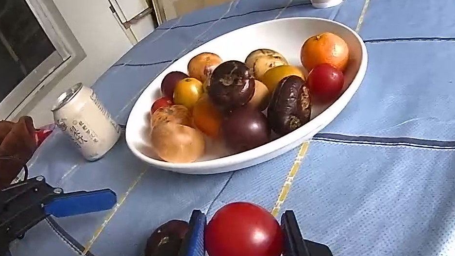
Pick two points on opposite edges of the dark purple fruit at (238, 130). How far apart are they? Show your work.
Actual size: about 3.6 cm
Opposite edges: (222, 136), (266, 121)
Size in the image = sqrt((266 - 222)^2 + (136 - 121)^2) = 46 px
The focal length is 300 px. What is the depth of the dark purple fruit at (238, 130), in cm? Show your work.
Distance from the camera = focal length * actual size / size in the image = 300 * 3.6 / 46 = 23.5 cm
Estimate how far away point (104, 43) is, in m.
1.410
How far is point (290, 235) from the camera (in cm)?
10.3
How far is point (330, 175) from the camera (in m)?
0.208
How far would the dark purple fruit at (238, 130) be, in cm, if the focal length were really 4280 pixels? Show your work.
Distance from the camera = focal length * actual size / size in the image = 4280 * 3.6 / 46 = 335.0 cm
